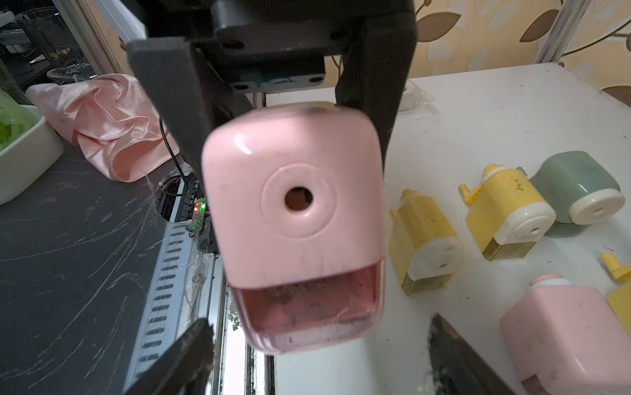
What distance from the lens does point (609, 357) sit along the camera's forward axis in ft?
0.629

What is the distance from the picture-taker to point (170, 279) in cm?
31.7

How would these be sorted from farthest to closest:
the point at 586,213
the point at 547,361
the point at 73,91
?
the point at 73,91 → the point at 586,213 → the point at 547,361

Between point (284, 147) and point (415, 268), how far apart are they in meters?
0.230

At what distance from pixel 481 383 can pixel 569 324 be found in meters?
0.209

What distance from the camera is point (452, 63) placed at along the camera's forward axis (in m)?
0.644

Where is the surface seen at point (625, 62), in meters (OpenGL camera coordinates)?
(0.607, 0.246, -0.503)

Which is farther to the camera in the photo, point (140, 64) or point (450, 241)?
point (450, 241)

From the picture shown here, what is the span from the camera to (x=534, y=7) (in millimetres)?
570

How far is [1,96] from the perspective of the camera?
0.418m

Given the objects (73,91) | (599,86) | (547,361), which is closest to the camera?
(547,361)

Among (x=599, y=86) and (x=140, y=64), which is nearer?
(x=140, y=64)

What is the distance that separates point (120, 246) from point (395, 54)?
1.269 ft

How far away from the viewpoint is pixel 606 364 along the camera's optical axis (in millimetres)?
191

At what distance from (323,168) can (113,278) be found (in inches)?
13.85

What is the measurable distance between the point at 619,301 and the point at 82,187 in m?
0.682

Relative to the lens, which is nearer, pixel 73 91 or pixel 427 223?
pixel 427 223

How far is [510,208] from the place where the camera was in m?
0.276

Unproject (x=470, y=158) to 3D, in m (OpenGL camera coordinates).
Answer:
(0.248, 0.058, -0.423)

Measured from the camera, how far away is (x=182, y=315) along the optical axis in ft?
0.958

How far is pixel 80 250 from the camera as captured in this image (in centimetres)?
34.6

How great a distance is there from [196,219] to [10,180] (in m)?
0.289

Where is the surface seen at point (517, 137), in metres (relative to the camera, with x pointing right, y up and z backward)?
(0.344, 0.095, -0.449)
